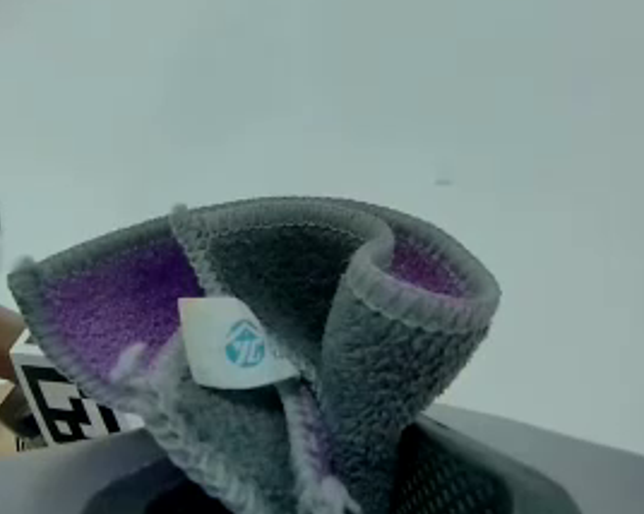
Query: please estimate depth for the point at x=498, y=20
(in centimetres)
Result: About 44cm from the camera.
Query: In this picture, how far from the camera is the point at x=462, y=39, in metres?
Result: About 0.47m from the camera.
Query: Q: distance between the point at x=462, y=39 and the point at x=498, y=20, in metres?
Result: ~0.06m
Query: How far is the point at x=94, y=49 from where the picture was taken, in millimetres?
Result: That's 813mm.
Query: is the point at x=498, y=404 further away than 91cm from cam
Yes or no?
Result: no
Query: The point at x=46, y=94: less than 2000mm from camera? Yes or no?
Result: yes
